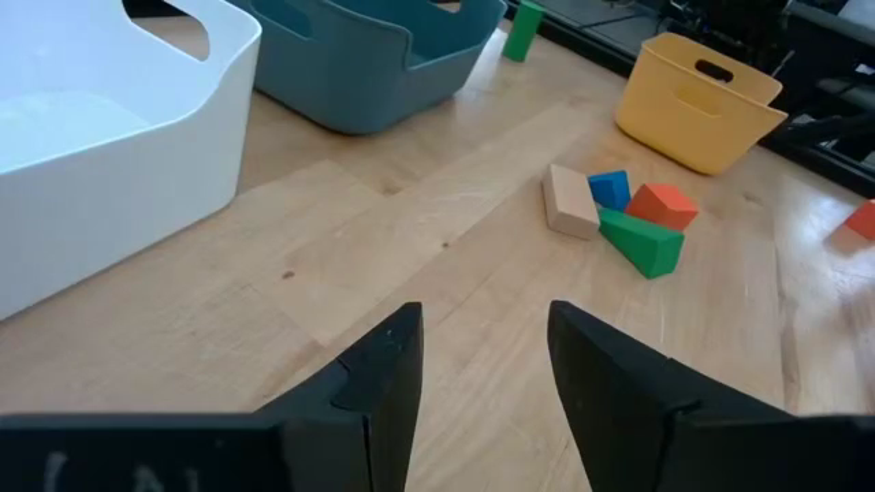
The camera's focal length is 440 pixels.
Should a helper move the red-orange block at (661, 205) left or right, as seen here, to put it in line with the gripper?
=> left
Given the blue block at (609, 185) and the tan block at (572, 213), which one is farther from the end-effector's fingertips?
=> blue block
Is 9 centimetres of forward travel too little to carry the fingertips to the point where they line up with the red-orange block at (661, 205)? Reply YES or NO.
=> YES.
